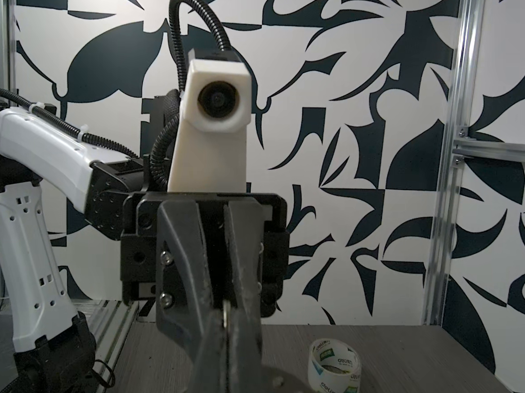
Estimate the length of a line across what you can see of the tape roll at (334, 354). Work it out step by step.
True size ≈ 8.6 cm
Opposite edges: (307, 367), (360, 373)
Size in pixels = sqrt((360 - 307)^2 + (373 - 367)^2) = 53 px
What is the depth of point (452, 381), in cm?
55.3
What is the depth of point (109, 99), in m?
0.683
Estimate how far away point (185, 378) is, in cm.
52.7
